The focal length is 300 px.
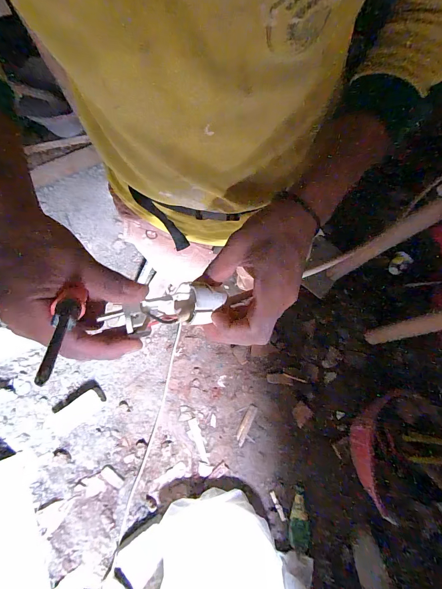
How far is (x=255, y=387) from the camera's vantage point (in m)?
1.103

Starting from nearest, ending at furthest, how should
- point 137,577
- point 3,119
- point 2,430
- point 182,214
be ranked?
point 3,119 < point 182,214 < point 137,577 < point 2,430

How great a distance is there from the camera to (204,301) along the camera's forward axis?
0.770 feet

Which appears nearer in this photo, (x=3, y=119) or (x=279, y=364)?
(x=3, y=119)

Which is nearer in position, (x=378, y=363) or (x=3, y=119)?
(x=3, y=119)

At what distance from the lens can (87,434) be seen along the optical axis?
1.063 metres

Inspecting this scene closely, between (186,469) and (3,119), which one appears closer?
(3,119)

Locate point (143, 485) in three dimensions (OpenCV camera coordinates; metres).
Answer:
(-0.267, 0.657, 1.015)

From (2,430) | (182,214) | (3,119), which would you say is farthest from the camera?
(2,430)

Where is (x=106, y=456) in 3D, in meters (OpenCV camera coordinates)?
(-0.404, 0.573, 1.047)

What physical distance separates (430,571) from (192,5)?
1.212 metres

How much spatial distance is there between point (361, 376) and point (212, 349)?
1.784 feet

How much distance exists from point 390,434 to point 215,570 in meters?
0.678

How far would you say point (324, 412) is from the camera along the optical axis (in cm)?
104.5

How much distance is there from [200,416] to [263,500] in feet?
1.113

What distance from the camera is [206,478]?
3.358ft

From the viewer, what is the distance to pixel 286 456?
1031mm

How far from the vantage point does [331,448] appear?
1.000 metres

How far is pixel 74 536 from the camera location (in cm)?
96.6

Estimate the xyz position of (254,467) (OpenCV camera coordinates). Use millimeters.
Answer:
(116, 602, 1028)

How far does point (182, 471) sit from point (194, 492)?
77mm

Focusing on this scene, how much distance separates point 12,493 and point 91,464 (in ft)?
0.830

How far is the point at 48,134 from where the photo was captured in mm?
317
